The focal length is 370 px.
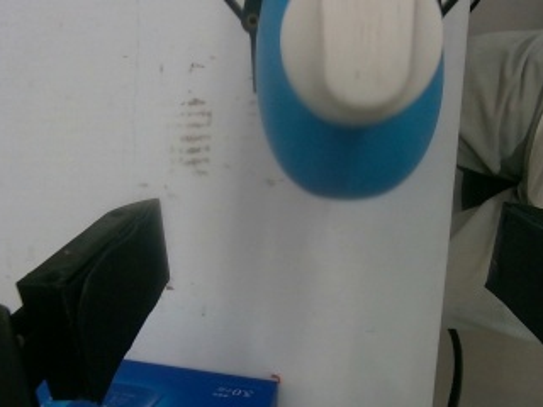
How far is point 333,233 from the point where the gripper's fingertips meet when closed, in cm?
22.8

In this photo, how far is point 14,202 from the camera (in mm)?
393

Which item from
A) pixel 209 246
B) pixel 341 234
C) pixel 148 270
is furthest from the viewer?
pixel 209 246

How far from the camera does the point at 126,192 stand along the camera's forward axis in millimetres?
370

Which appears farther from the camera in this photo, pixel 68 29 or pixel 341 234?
pixel 68 29

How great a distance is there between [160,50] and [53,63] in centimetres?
11.3

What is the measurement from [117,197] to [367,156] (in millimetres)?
330

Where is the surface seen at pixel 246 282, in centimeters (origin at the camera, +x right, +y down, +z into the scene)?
(-2.3, 7.5, 35.3)

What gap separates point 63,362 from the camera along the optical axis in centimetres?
6.6

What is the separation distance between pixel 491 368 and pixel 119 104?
1061mm

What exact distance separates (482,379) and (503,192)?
697 mm

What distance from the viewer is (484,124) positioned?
435 mm

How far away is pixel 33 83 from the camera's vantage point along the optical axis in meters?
0.381

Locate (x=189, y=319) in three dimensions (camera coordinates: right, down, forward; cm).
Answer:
(-8.0, 11.4, 36.5)

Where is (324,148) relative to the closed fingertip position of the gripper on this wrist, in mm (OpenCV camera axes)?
(-2, -22, -20)

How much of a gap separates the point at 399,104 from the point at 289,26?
2.8 centimetres

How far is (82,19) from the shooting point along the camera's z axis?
36.8 cm

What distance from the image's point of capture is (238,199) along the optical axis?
1.148 feet

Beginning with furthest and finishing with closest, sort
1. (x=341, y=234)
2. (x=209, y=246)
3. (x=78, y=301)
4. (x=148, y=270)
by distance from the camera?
1. (x=209, y=246)
2. (x=341, y=234)
3. (x=148, y=270)
4. (x=78, y=301)

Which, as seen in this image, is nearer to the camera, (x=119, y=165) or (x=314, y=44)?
(x=314, y=44)

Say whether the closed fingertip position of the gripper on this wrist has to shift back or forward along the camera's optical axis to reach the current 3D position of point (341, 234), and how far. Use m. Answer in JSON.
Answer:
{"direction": "forward", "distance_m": 0.222}

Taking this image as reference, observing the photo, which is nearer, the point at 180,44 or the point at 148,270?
the point at 148,270

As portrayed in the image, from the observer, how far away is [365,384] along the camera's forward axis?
33.8 cm

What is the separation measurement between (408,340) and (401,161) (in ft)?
0.924

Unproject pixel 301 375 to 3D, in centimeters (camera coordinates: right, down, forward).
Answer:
(2.9, 16.4, 34.8)

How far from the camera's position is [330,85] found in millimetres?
69

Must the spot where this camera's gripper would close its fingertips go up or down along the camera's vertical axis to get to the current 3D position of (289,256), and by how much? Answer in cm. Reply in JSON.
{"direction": "down", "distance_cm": 4.2}
